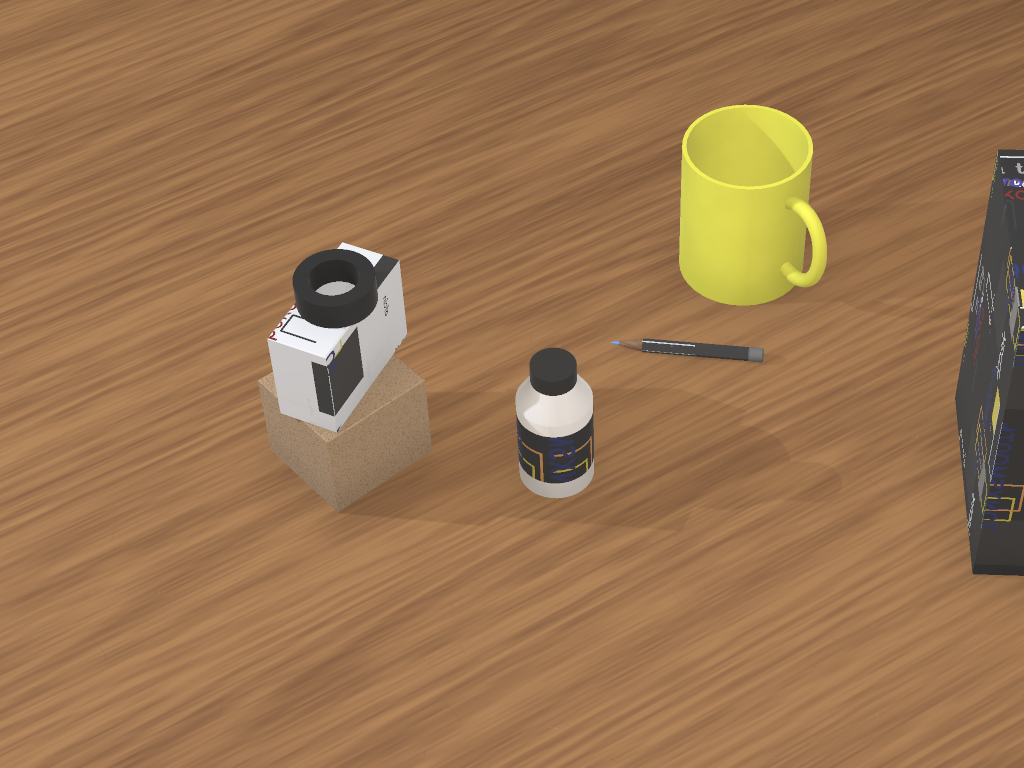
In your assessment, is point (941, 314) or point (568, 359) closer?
point (568, 359)

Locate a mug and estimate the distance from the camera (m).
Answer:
(747, 223), 1.422 m

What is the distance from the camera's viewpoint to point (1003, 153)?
1.25 metres

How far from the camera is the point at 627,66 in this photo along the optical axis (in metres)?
1.67

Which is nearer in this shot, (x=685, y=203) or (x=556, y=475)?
(x=556, y=475)

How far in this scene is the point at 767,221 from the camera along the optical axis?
4.667 ft

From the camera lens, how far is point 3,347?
1480mm

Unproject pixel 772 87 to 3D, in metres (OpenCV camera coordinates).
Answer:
(0.207, -0.236, 1.646)

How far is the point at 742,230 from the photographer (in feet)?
4.68

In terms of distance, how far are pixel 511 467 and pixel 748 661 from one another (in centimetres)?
21.8

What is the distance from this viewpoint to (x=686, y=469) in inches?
54.16

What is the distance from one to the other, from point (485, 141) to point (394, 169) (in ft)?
0.25

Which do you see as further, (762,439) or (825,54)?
(825,54)

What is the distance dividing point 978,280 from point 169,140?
66.0 cm

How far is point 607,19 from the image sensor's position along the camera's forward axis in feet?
5.63

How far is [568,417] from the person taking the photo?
4.304ft

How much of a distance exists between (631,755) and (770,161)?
47.5cm

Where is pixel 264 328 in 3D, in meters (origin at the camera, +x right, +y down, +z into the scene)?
(-0.177, -0.040, 1.483)
